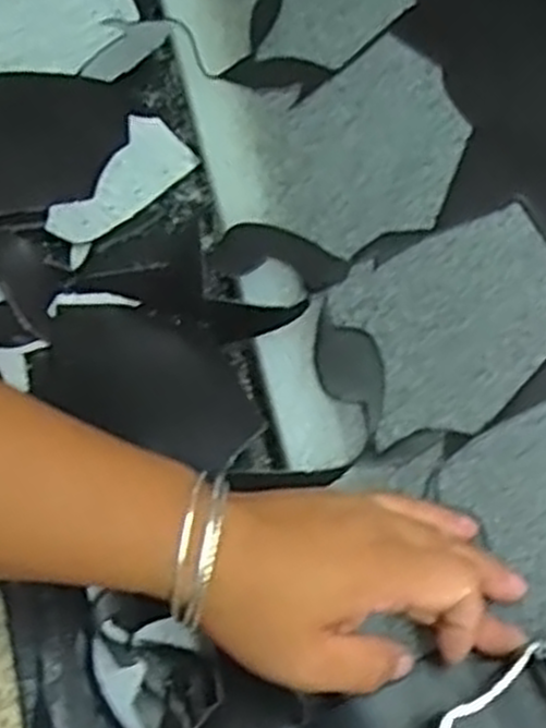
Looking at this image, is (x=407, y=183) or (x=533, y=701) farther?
(x=407, y=183)

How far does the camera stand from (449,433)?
0.43 meters

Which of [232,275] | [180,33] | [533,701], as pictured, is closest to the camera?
[533,701]

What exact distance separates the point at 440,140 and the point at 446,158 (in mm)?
12

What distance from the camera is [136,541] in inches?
13.06

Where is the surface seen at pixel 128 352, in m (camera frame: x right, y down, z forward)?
(-0.079, -0.006, 0.479)

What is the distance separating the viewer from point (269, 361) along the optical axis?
448 millimetres

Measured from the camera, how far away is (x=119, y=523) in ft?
1.07

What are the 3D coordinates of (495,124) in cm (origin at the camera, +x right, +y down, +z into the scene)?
(12.8, -13.8, 49.9)

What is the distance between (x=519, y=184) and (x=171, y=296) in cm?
20.2

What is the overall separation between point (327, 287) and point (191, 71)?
6.45 inches

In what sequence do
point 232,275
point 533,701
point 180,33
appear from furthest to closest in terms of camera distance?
point 180,33 → point 232,275 → point 533,701

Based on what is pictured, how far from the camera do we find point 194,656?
0.41 metres

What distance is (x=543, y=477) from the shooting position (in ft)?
1.38

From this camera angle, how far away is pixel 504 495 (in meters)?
0.42

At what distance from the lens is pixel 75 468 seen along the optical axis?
0.33m

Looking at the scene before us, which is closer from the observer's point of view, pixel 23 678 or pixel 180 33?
pixel 23 678

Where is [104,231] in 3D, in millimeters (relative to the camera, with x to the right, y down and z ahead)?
(-97, -76, 505)

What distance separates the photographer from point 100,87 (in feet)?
1.77

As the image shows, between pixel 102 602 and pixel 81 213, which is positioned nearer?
pixel 102 602

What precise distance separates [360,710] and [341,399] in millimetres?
145

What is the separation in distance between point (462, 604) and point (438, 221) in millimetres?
216

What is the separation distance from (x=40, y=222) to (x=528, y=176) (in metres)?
0.27
